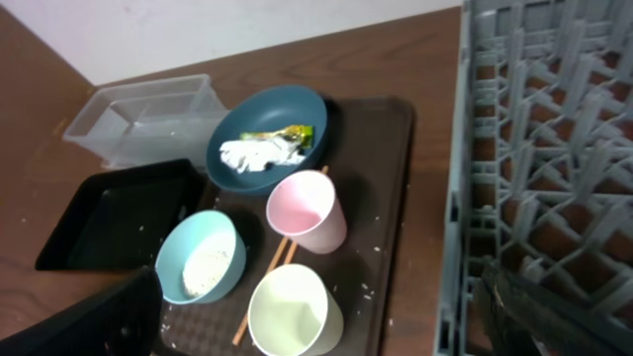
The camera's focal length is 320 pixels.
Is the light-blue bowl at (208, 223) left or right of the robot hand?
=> left
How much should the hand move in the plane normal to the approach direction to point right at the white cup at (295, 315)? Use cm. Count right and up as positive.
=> -1.9, -18.3
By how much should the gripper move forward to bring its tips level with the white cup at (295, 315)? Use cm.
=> 15.7
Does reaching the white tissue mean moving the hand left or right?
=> left
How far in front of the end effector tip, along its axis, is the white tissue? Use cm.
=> 38.2
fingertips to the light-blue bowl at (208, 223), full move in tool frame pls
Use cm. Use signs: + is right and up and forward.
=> -14.6, -16.9, 29.8
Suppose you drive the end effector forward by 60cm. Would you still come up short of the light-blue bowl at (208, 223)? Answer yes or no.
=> no
